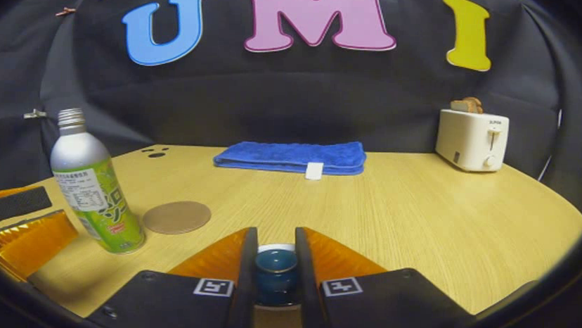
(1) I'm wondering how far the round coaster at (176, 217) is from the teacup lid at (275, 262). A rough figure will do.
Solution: ~242 mm
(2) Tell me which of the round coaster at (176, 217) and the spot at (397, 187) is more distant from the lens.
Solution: The spot at (397, 187)
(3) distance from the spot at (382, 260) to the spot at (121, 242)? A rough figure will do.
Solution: ~285 mm
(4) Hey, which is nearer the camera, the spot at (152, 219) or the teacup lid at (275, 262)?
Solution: The teacup lid at (275, 262)
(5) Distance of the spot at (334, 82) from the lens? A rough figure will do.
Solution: ~538 mm
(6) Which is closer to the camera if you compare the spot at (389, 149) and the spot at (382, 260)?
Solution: The spot at (382, 260)
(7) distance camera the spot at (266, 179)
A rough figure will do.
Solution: ~445 mm
